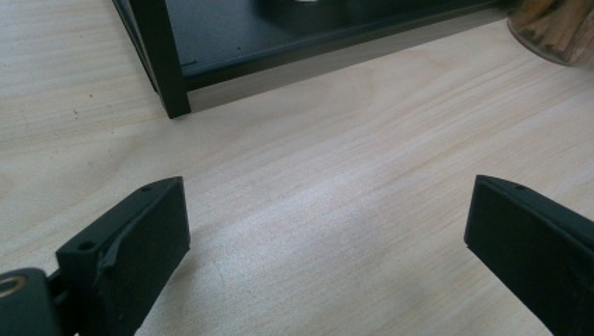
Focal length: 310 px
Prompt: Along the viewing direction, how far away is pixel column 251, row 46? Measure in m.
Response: around 0.149m

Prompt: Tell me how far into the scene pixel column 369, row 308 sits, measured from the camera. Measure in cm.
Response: around 10.9cm

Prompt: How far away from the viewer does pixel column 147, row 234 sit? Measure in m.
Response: around 0.071m

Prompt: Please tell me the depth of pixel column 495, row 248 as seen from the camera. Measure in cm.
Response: around 8.1cm

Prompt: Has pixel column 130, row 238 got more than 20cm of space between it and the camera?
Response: no

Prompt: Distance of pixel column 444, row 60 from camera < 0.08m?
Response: no

